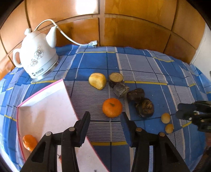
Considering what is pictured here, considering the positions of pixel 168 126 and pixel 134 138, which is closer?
pixel 134 138

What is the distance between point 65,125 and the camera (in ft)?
0.485

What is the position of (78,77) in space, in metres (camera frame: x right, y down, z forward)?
(-0.076, -0.041, 0.223)

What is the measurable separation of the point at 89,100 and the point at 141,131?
0.456ft

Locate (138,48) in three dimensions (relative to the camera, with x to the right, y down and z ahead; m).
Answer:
(0.180, -0.238, 0.368)

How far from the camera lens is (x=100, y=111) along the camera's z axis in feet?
0.572

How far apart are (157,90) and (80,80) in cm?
23.1

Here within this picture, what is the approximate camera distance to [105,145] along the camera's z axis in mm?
133

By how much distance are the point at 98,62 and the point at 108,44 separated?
0.168 metres

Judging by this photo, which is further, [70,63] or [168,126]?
[70,63]

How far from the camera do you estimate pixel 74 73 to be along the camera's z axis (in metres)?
0.232

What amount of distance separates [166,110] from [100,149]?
19.8 centimetres

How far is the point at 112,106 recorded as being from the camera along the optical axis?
0.146m

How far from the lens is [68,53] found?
0.311m

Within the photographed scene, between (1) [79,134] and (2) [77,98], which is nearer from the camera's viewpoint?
(1) [79,134]

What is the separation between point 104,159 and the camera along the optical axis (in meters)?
0.116

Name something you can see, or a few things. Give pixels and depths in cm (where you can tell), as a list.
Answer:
- cloth (151, 65): 27.3 cm
- yellow fruit (97, 82): 19.4 cm
- orange (112, 107): 14.6 cm
- tray (43, 95): 17.6 cm
- white kettle (35, 58)

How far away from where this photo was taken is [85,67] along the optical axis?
248 millimetres
